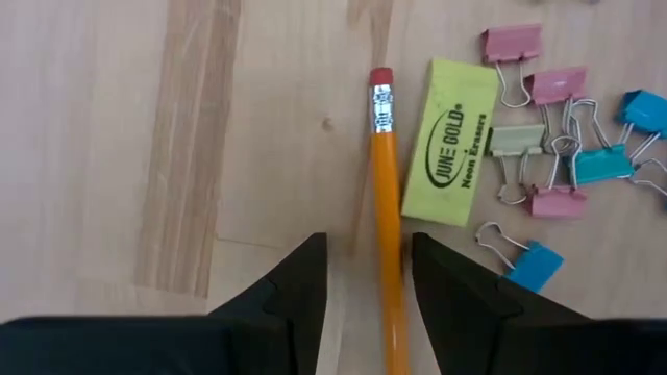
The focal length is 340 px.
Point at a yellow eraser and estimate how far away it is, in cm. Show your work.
Position in the image: (449, 141)
Endpoints: (434, 220), (466, 63)
Apparent span = sqrt((466 - 434)^2 + (220 - 63)^2) = 160 px
Actual span ≈ 4.2 cm
Distance from the camera = focal length * actual span / apparent span = 340 * 4.2 / 160 = 8.9 cm
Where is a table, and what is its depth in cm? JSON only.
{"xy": [124, 135], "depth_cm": 9.4}
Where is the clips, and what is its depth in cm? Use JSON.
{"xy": [599, 165], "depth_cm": 8.9}
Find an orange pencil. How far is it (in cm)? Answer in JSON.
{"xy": [388, 218], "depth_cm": 9.3}
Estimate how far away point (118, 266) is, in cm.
10.1
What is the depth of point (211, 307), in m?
0.101
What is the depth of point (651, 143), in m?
0.087
